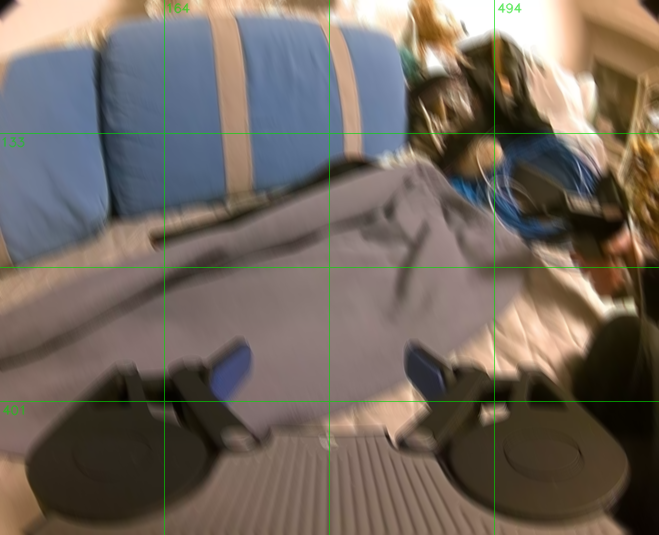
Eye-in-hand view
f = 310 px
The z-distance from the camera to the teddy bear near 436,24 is 0.687 meters.
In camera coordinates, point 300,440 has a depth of 0.061 meters.
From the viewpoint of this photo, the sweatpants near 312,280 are 0.304 meters away.
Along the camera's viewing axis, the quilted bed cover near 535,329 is 0.288 meters out.
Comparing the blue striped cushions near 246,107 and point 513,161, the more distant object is point 513,161.
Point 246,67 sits 0.378 meters from the camera.
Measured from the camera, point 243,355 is 0.120 meters away.
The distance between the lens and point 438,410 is 0.071 meters.
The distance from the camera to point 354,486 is 0.047 meters.
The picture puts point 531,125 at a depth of 0.511 meters.
